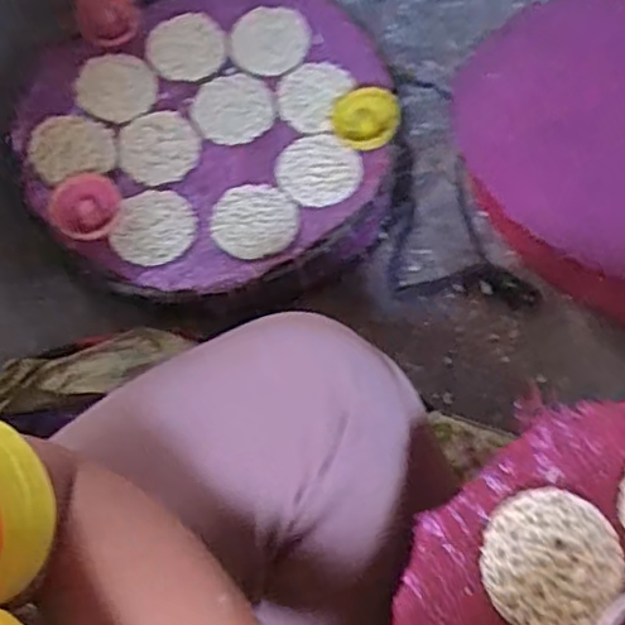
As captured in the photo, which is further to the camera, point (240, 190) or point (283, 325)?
point (240, 190)

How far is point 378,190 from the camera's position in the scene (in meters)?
0.684

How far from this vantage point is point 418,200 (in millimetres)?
708

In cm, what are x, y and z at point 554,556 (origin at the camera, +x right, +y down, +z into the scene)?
(13.1, 13.1, 37.7)

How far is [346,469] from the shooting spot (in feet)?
1.378

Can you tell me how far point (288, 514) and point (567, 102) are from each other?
55.1cm

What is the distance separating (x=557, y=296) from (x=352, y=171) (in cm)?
22.6

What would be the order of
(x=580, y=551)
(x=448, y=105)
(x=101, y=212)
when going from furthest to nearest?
(x=448, y=105) > (x=101, y=212) > (x=580, y=551)

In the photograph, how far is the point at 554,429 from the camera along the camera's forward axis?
1.321 ft

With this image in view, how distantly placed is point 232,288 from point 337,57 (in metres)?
0.263

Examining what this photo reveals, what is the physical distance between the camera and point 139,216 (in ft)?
2.166

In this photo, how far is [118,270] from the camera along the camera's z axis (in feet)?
2.112

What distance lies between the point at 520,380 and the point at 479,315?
0.236 ft

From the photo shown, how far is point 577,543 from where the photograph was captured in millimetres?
381

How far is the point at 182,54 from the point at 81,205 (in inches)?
7.21

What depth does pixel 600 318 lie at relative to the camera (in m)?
0.670

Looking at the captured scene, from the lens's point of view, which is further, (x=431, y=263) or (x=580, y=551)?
(x=431, y=263)

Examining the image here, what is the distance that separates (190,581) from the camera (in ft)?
1.090

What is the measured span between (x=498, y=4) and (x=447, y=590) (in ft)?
2.139

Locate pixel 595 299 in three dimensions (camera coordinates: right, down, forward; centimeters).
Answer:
(26.8, -1.2, 67.6)

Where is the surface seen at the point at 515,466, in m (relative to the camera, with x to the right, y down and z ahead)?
(0.116, 0.088, 0.402)

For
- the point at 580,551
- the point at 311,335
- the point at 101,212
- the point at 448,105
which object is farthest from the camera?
the point at 448,105
